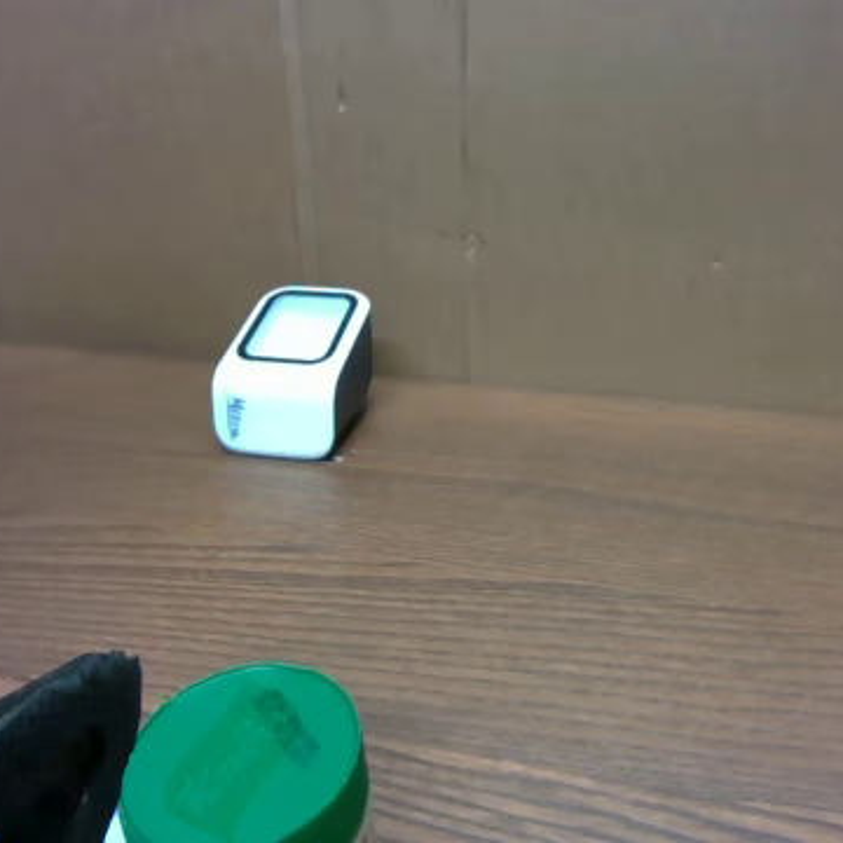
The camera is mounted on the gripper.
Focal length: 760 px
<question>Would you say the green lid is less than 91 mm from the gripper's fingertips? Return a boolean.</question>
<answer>False</answer>
